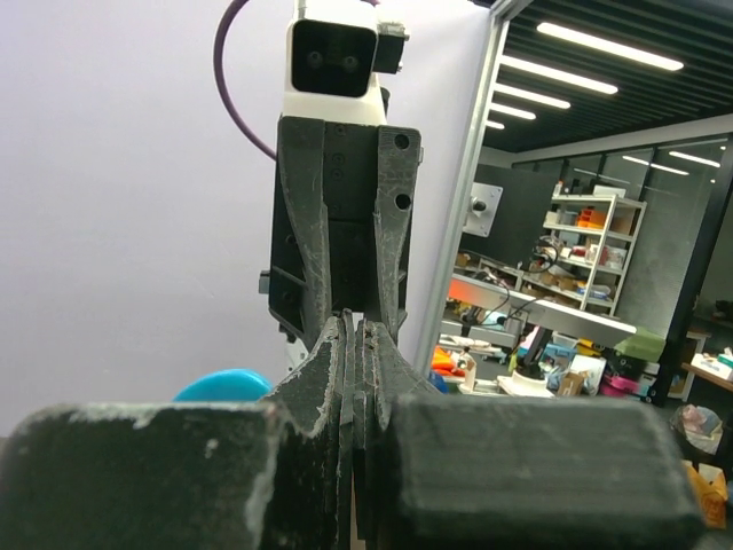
Prompt: what is distance of pixel 534,130 to the camera
Report lengths in centimetres.
Response: approx. 550.3 cm

Prompt: How far away from the viewer does pixel 452,217 sit (centimetres)?
Response: approx. 85.6 cm

Prompt: Between pixel 105,65 and pixel 439,54, how far is it (centimetres)?
Response: approx. 56.7 cm

Prompt: camera to pixel 439,54 distance pls
Report lengths in centimetres.
Response: approx. 80.4 cm

Prompt: quick q: pixel 606,301 under 200 cm from the cam? Write 1 for yes and 0 for no.
Response: 0

Prompt: Determine whether pixel 682,85 or pixel 37,250 is closer to the camera.
Response: pixel 37,250

